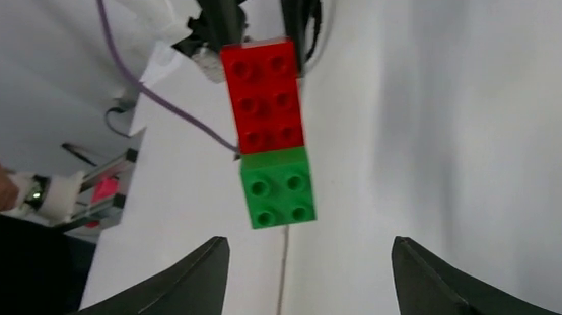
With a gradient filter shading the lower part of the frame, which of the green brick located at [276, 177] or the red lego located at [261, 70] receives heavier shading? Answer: the green brick
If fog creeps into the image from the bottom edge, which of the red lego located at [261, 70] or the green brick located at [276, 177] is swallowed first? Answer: the green brick
